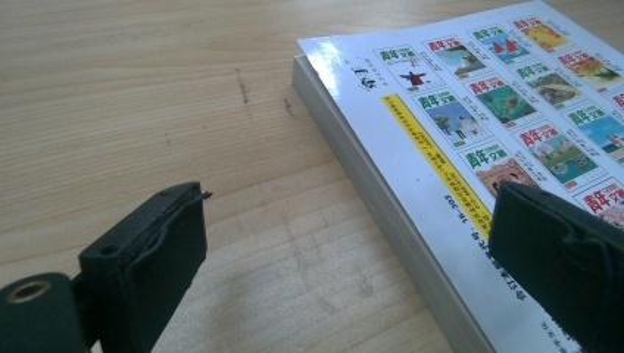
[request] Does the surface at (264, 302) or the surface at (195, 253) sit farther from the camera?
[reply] surface at (264, 302)
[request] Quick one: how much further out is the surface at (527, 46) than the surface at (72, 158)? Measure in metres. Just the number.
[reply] 0.037
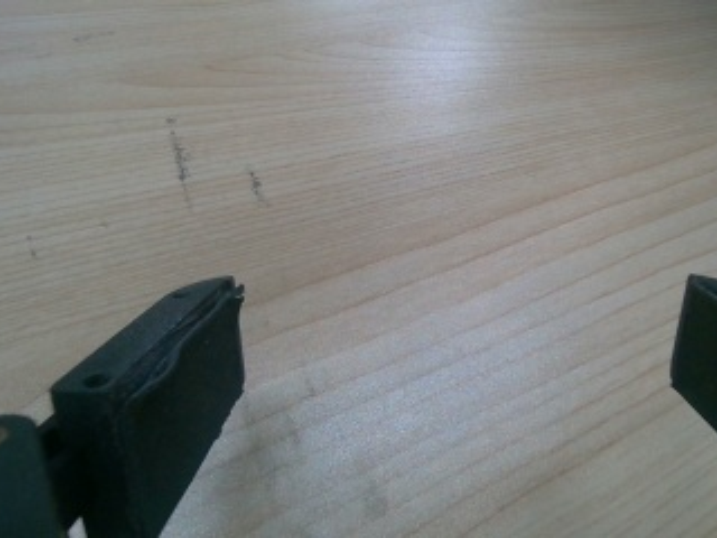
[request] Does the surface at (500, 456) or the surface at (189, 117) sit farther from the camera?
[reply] surface at (189, 117)
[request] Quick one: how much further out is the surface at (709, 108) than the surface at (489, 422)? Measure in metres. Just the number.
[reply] 0.077
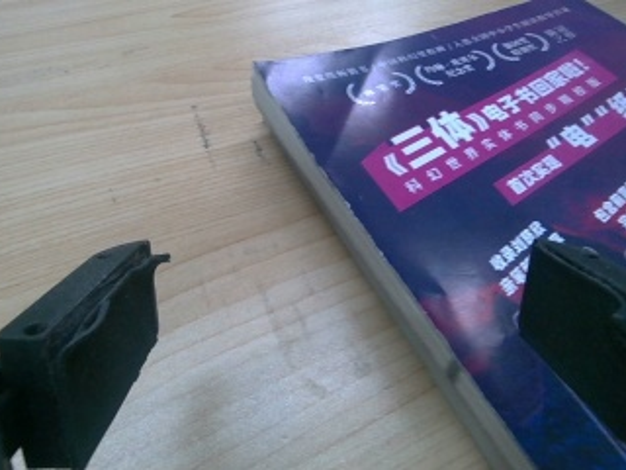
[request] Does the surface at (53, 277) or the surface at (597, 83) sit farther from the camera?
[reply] surface at (597, 83)
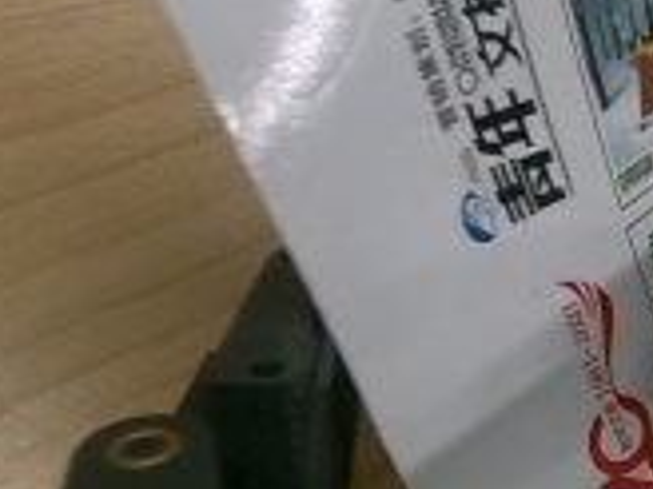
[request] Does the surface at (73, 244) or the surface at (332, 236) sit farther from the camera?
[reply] surface at (73, 244)
